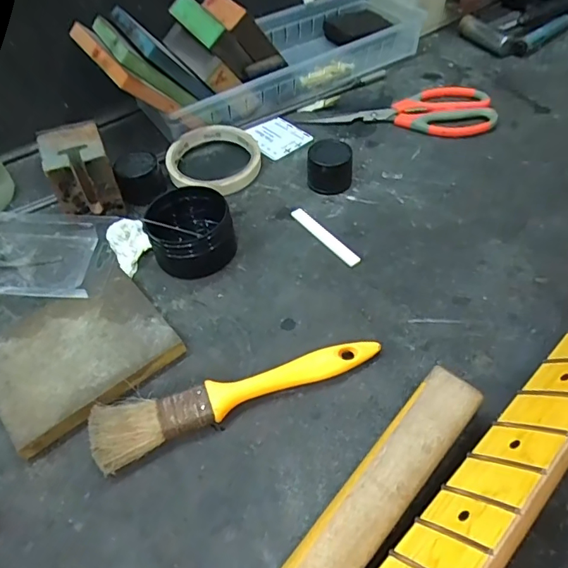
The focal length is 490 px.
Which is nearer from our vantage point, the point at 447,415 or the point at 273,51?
the point at 447,415

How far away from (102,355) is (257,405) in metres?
0.11

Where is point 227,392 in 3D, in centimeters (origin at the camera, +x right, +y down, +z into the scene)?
(-3.7, 7.0, 31.8)

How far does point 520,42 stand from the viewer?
0.60m

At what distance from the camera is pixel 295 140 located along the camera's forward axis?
51.8 cm

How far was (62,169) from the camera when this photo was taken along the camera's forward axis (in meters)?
0.40

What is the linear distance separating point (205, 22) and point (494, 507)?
476 millimetres

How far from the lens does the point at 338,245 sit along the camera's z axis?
1.340 ft

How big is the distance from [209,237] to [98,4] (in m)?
0.28

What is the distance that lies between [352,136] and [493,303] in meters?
0.24

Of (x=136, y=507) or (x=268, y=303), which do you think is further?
(x=268, y=303)

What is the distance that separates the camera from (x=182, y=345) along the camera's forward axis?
350mm

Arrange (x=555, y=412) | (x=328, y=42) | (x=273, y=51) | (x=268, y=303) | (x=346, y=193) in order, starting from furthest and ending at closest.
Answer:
1. (x=328, y=42)
2. (x=273, y=51)
3. (x=346, y=193)
4. (x=268, y=303)
5. (x=555, y=412)

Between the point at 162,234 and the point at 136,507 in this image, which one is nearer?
the point at 136,507

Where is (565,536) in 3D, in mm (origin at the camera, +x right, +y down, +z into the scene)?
(151, 136, 264)

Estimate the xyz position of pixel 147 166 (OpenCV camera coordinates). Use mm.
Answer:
(-126, -109, 452)

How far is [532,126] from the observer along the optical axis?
50.4cm

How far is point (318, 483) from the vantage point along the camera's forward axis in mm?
290

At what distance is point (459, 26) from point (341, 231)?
44.1cm

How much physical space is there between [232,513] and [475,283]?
0.788ft

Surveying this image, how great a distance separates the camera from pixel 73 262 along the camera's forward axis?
415mm

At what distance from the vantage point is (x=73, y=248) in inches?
16.75

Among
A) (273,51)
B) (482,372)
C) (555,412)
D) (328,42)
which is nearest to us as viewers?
(555,412)
